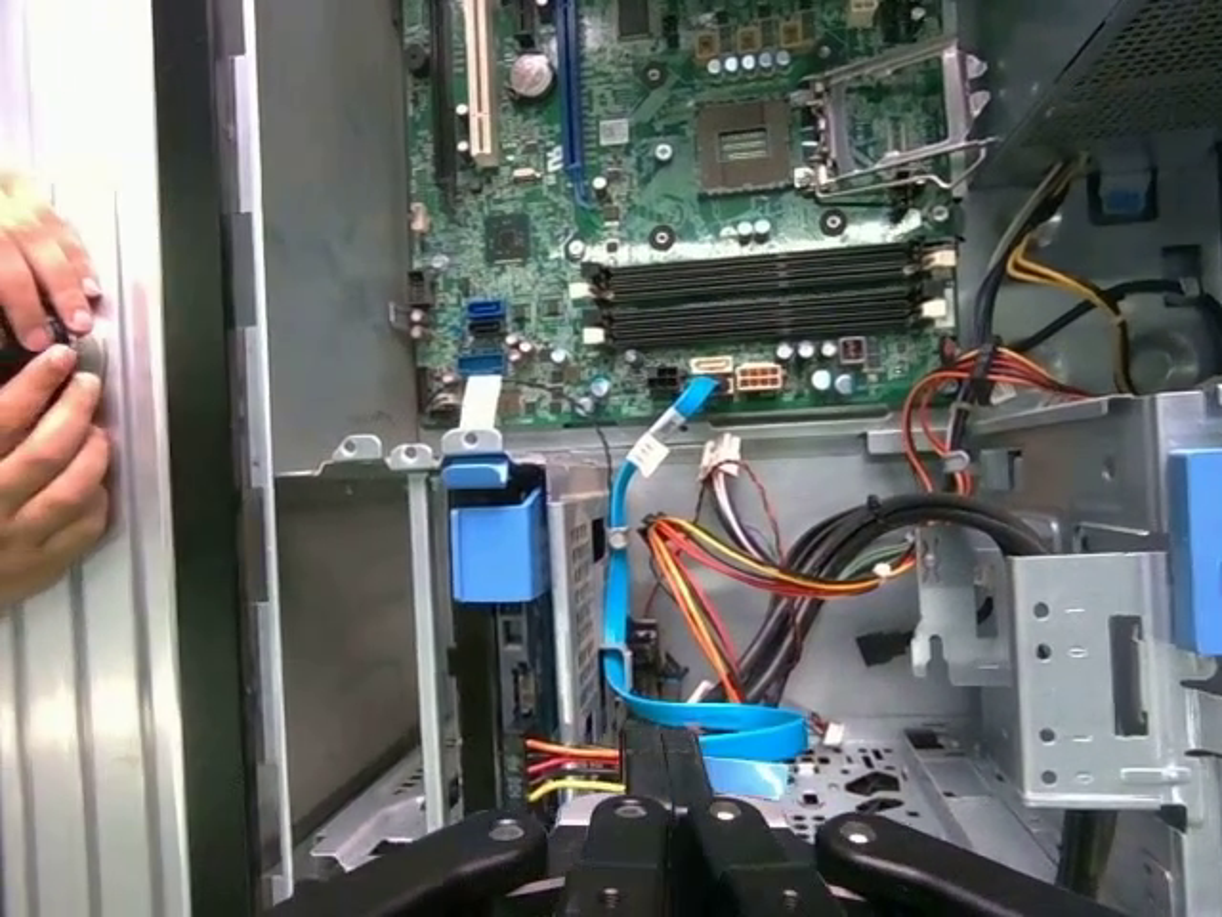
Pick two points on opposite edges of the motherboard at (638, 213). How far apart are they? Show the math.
Physical size ≈ 24.6 cm
Opposite edges: (411, 213), (957, 213)
Size in the image = 957 - 411 = 546 px
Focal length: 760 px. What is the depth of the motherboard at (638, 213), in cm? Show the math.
Distance = focal length × physical size / size in the image = 760 × 24.6 / 546 = 34.2 cm
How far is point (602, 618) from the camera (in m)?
0.272
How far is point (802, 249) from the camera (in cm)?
33.2
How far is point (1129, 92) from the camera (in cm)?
24.8
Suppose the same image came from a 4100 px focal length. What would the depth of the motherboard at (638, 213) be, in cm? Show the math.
Distance = focal length × physical size / size in the image = 4100 × 24.6 / 546 = 184.7 cm
